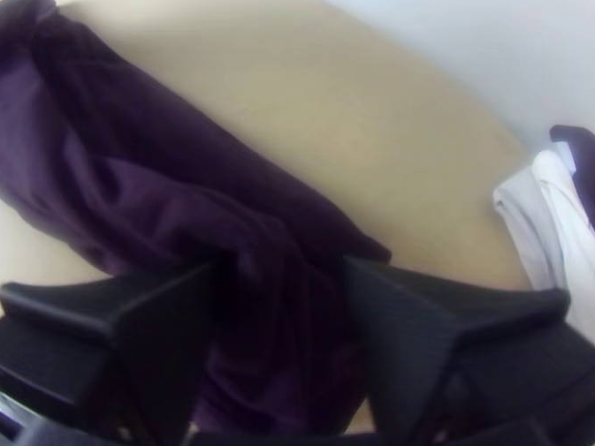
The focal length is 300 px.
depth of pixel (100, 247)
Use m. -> 0.119 m
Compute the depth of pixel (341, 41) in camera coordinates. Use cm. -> 31.9 cm
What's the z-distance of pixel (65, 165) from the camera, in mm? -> 122 mm
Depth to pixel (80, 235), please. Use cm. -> 11.8 cm
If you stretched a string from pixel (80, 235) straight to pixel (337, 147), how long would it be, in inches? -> 7.8 in
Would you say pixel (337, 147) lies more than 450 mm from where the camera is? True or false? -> False
